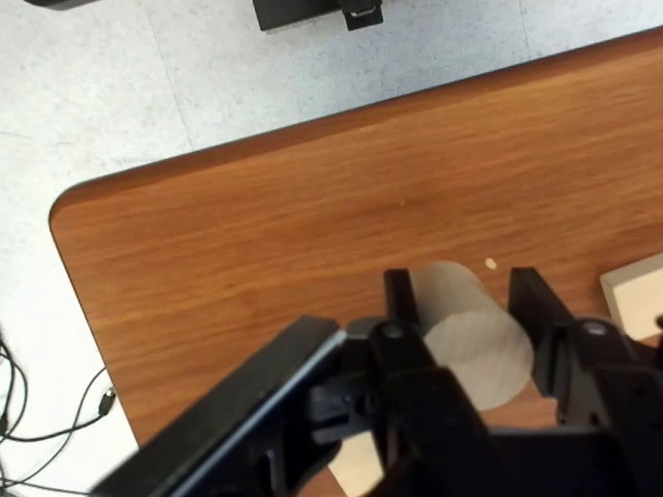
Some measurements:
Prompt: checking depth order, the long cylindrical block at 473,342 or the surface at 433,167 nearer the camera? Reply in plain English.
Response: The nearer one is the long cylindrical block at 473,342.

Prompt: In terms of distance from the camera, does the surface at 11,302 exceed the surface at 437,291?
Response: Yes

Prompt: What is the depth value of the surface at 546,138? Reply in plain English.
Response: It's 22.7cm away.

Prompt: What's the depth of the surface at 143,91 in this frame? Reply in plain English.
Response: Around 102.6cm.

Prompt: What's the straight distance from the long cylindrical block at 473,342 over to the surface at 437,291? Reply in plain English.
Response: Close to 3.3cm.

